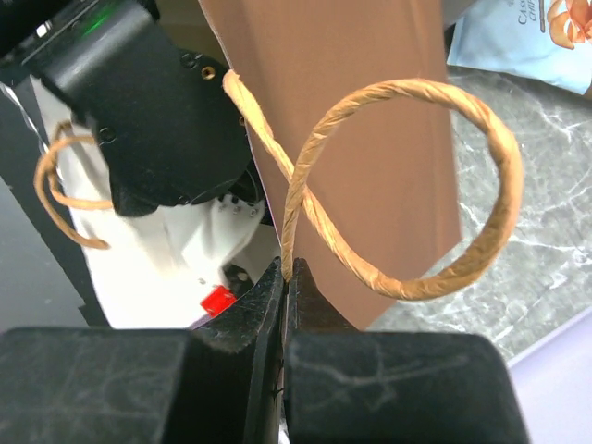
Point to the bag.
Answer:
(369, 111)

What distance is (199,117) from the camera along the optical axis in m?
0.13

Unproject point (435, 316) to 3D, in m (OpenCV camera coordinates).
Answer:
(0.179, 0.131, 0.490)

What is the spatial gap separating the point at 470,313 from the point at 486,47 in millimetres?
349

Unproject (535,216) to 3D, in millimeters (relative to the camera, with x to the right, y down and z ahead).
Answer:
(330, -5, 511)

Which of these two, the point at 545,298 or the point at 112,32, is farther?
the point at 545,298

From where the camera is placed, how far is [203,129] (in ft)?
0.44

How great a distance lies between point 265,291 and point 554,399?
23.67 inches

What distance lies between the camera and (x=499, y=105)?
0.49m

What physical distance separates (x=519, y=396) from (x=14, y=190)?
699 millimetres

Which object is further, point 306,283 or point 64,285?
point 64,285

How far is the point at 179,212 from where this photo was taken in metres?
0.22

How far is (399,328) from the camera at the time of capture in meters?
0.48

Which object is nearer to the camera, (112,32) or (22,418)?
(22,418)

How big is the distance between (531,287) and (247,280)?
1.507 feet

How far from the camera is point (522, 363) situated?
1.713 ft

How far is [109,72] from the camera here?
0.11 m

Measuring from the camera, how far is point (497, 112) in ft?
1.61
